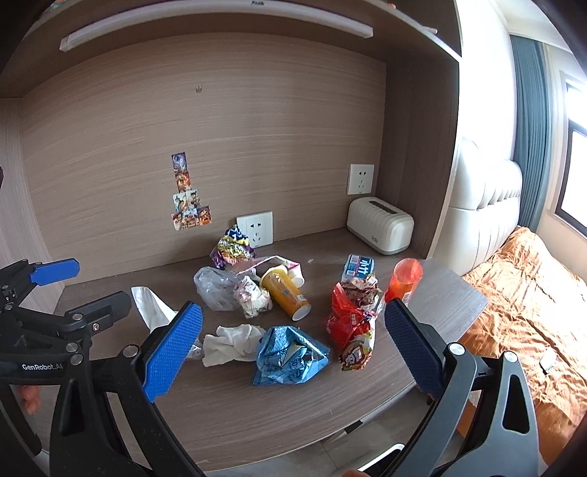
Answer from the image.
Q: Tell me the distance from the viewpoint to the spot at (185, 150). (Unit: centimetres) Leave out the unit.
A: 37.2
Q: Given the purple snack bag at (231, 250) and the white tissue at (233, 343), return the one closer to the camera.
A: white tissue
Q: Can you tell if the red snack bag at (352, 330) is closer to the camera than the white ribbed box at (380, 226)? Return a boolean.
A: true
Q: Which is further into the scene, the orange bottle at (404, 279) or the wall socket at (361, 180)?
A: wall socket
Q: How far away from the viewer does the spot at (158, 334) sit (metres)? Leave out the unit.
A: 0.077
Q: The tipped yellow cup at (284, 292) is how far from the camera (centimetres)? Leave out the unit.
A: 35.0
